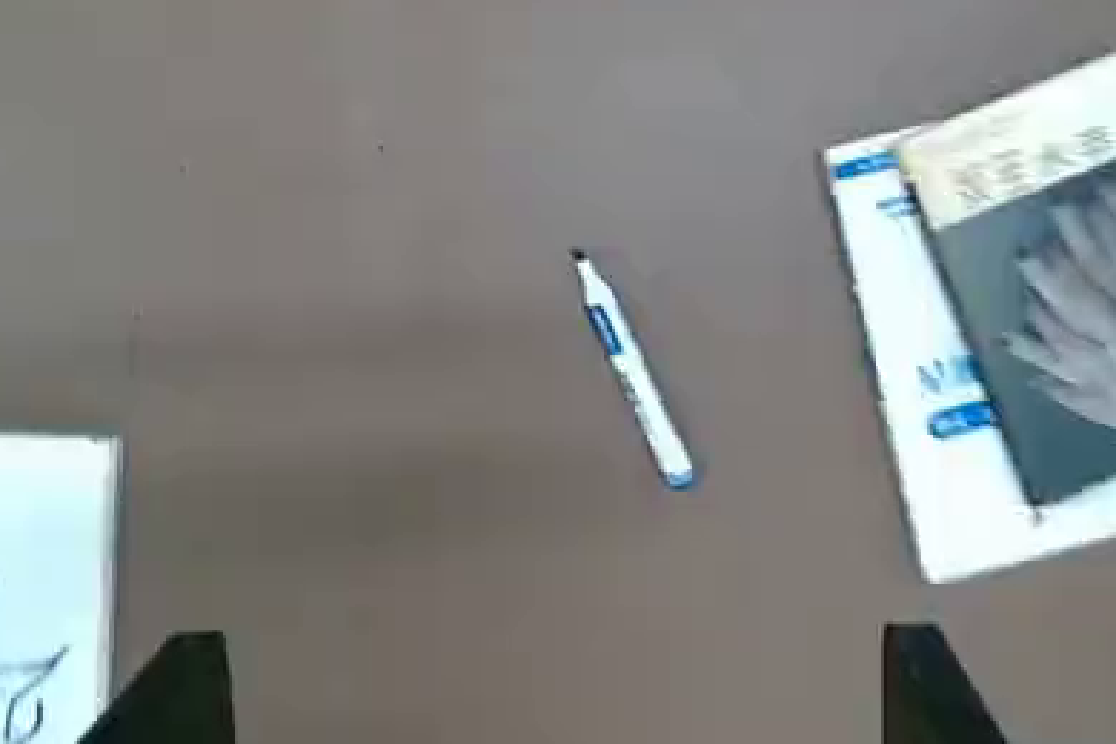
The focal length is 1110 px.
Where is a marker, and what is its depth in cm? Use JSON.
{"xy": [602, 304], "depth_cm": 58.1}
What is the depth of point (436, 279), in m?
0.58
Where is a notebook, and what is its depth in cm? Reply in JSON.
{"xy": [1097, 233], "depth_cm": 56.9}
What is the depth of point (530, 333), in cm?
58.3
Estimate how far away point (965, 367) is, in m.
0.58
